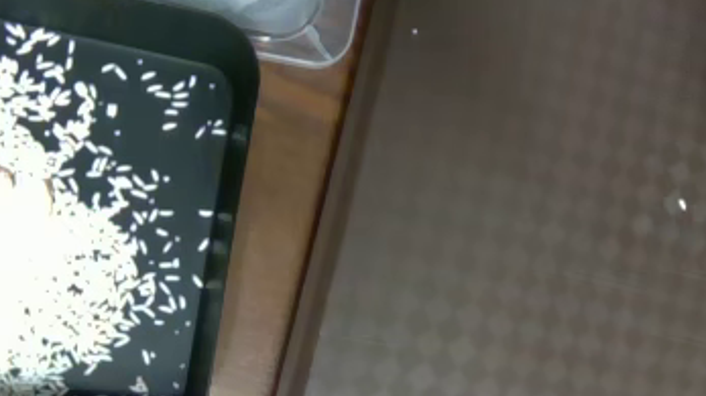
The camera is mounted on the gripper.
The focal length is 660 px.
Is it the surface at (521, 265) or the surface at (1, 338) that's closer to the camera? surface at (1, 338)
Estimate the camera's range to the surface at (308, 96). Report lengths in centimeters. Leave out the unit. 33.4
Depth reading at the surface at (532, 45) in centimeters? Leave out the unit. 36.0
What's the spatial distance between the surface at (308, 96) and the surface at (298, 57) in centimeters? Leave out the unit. 1.9
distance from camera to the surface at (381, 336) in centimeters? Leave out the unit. 32.5
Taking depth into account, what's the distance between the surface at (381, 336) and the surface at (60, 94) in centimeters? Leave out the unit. 18.7
